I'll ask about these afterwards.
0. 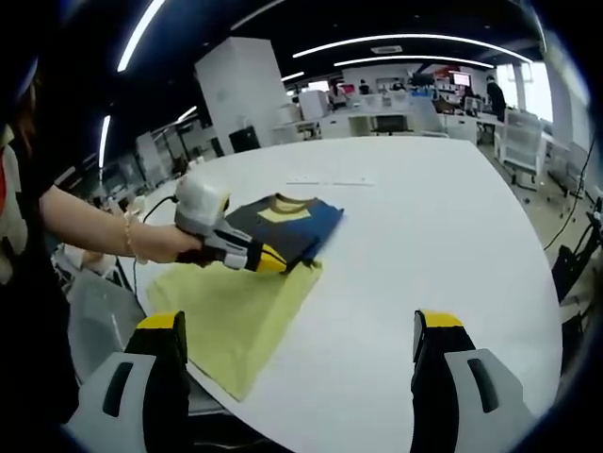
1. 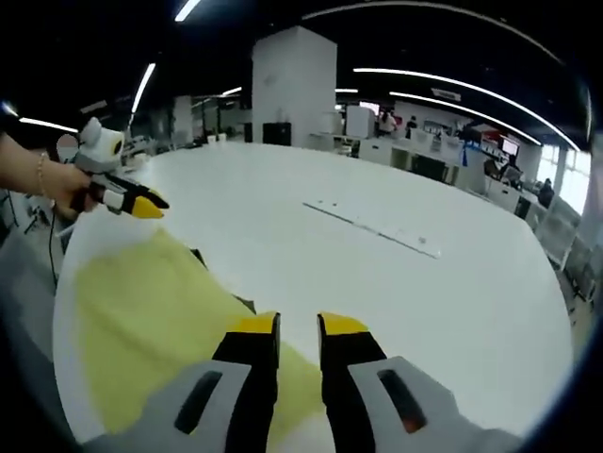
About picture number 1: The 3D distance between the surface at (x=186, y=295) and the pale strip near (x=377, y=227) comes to 328 millimetres.
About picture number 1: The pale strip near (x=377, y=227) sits 353 millimetres from the camera.
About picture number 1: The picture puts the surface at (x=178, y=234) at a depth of 318 millimetres.
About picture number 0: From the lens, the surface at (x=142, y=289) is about 383 millimetres away.
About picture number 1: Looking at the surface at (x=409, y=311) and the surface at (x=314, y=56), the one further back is the surface at (x=314, y=56).
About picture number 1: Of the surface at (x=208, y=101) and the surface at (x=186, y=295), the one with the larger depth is the surface at (x=208, y=101).
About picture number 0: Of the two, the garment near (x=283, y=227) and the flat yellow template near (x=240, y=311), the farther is the garment.
